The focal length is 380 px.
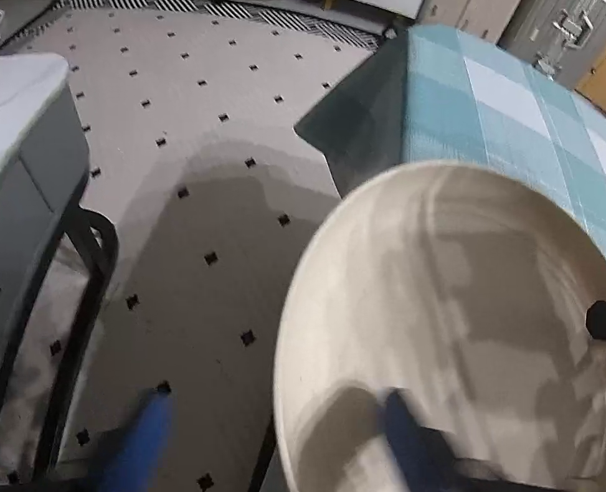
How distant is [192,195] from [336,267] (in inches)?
23.62

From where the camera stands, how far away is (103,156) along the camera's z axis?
69.9 cm

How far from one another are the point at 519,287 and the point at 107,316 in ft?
1.847

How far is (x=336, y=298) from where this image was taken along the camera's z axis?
0.129 m

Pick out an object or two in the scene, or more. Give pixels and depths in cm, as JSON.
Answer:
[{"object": "cream plate", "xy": [458, 378], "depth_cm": 14.0}]

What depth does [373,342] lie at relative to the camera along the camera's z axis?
0.439ft

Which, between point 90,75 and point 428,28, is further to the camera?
point 90,75

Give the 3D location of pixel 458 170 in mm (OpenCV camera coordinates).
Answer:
(70, -35, 160)

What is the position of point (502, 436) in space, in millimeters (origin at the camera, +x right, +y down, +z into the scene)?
(85, 75, 129)

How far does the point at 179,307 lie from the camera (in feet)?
1.870

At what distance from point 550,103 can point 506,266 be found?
23.9 cm

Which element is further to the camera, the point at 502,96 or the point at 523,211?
the point at 502,96

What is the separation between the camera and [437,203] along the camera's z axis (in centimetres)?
16.4

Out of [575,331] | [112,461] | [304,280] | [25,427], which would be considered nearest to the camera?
[112,461]

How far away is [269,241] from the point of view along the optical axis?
0.662m

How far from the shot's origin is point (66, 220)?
399 mm

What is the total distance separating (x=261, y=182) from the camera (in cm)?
72.8
